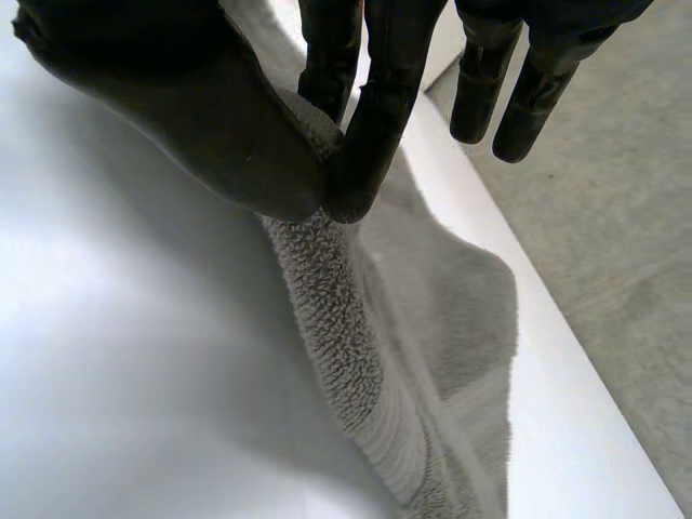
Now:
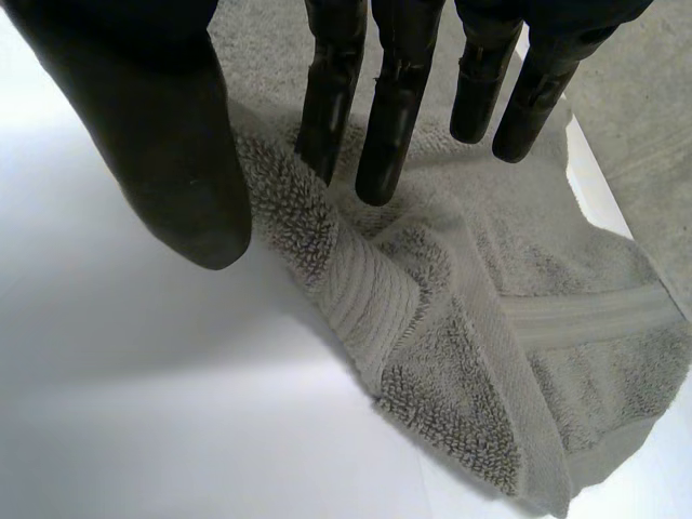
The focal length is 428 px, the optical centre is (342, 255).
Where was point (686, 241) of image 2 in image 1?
[646, 380]
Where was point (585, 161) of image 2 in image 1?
[541, 303]
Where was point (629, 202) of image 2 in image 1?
[589, 340]
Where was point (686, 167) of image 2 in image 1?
[632, 307]
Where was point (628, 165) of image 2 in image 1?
[582, 304]
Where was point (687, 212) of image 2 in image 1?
[642, 351]
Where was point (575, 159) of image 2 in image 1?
[531, 304]
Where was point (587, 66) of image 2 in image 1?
[532, 212]
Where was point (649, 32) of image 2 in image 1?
[578, 186]
